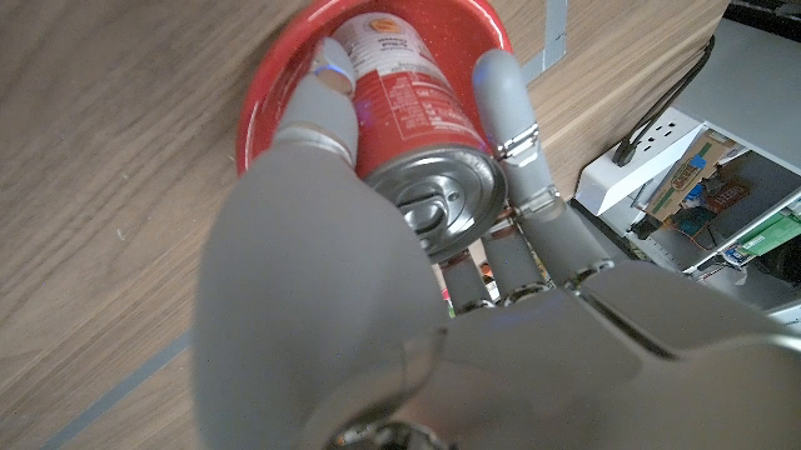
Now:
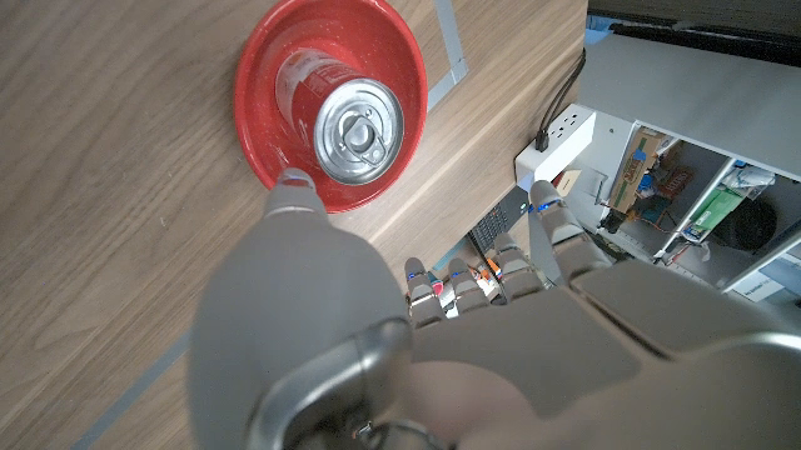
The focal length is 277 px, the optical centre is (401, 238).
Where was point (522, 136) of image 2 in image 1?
[599, 143]
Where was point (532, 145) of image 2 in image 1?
[609, 156]
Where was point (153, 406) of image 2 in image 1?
[129, 412]
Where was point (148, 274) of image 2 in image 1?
[107, 293]
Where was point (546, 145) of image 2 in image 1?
[629, 160]
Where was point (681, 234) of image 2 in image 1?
[720, 254]
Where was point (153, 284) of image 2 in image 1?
[115, 303]
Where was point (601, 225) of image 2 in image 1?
[631, 229]
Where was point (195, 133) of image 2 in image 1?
[162, 118]
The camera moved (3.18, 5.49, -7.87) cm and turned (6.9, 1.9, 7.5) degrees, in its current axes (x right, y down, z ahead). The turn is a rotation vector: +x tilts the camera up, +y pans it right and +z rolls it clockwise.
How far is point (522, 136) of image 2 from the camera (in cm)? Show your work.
In image 1: (599, 143)
Lens distortion: small, but non-square pixels can throw off triangulation
Depth by eye: about 46.6 cm
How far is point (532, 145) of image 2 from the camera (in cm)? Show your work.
In image 1: (609, 156)
Lens distortion: small
Corrected for the turn = (609, 156) rotated by (-6.9, -1.9, -7.5) degrees = (579, 168)
Parallax in x = 579 - 532 = 47 px
Pixels from centre = 579 - 401 = 178 px
Depth = (focal length * move right - pixels from centre * move ahead) / parallax = (277 * 3.18 - 178 * (-7.87)) / 47 = (880.86 - (-1400.86)) / 47 = 2281.72 / 47 = 48.5 cm
